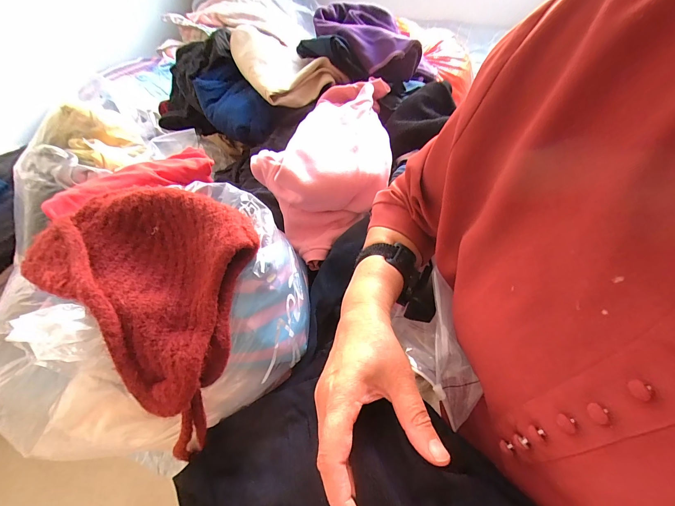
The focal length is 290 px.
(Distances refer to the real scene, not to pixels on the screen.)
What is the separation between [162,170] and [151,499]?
99.6 cm

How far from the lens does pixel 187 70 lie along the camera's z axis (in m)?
0.693

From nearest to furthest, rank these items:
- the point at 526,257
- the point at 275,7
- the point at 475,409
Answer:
the point at 526,257 < the point at 475,409 < the point at 275,7

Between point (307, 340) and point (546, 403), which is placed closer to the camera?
point (546, 403)

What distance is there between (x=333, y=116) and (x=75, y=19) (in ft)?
3.552

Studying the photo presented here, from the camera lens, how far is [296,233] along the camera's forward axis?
1.868 feet

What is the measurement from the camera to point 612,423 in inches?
6.65

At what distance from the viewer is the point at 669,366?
0.508 feet

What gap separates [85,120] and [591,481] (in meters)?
0.791

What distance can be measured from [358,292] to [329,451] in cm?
13.6

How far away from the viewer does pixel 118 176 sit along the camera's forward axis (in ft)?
1.498

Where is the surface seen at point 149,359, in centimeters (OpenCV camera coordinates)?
(-20.5, 11.6, 32.1)

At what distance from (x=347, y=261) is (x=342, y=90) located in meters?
0.353

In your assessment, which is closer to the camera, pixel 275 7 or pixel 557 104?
pixel 557 104

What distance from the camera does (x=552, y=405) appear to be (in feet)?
0.632

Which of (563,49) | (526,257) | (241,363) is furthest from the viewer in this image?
(241,363)

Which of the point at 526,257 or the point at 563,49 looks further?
the point at 526,257

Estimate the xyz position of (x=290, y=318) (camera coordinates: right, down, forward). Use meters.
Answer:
(-0.064, 0.090, 0.403)

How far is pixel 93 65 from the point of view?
1101 mm

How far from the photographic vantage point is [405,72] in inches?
25.55

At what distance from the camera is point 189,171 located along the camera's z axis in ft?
1.626

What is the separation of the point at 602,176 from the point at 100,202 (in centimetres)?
49.4

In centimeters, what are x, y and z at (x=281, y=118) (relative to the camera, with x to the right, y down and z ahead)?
(-12.2, -29.4, 64.2)
